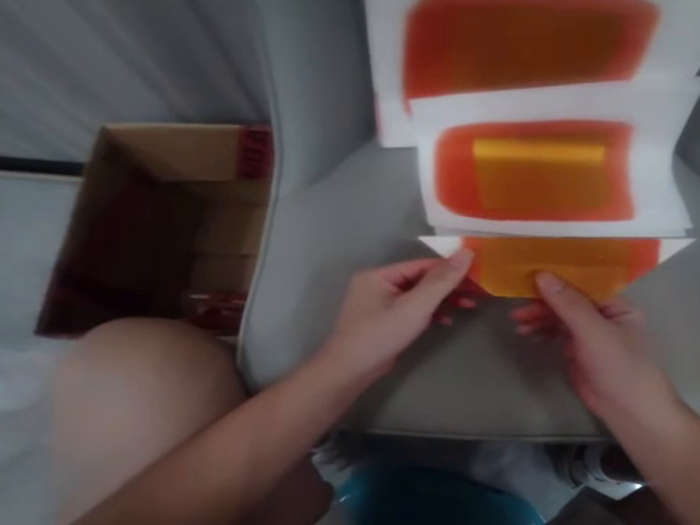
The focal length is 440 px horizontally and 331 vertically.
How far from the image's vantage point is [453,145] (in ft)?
1.321

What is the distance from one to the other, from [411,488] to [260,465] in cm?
49.6

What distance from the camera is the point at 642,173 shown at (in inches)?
14.69

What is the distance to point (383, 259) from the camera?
0.388m

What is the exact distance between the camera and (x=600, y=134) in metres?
0.376

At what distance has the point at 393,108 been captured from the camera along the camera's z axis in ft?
1.315

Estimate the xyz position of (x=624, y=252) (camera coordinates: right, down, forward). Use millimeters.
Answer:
(183, -10, 269)

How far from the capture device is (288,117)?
1.281 ft

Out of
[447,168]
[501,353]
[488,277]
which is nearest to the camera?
[488,277]

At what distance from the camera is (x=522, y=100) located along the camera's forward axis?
1.211ft

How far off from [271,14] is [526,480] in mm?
853

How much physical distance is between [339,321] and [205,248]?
0.707 metres

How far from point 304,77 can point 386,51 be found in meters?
0.067

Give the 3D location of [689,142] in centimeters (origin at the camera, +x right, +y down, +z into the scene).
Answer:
(29.7, -14.2, 35.5)

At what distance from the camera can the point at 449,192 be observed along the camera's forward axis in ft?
1.288

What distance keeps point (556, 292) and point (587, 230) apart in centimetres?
13.7

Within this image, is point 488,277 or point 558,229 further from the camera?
point 558,229

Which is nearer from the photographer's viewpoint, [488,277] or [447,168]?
[488,277]

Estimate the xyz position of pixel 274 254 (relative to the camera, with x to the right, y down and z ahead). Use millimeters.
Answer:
(-63, -7, 409)

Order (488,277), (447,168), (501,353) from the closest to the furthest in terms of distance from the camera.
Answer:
1. (488,277)
2. (501,353)
3. (447,168)

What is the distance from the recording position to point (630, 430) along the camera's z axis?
22.9 centimetres

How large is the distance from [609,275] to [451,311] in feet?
0.412
